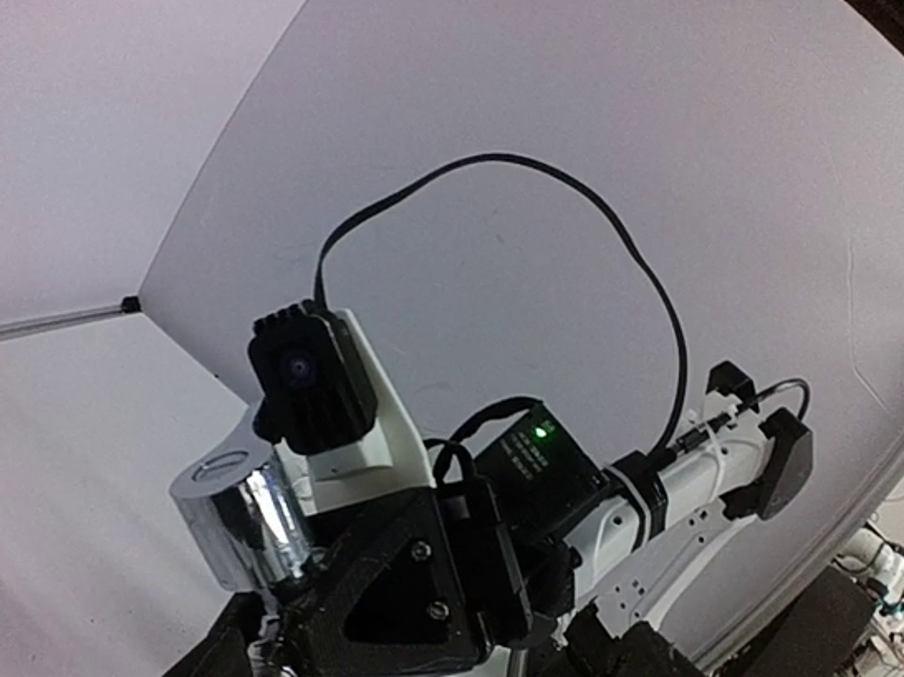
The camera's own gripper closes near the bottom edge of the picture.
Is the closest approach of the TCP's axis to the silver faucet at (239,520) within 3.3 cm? Nope
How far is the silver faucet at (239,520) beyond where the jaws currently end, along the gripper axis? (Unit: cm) 3.4
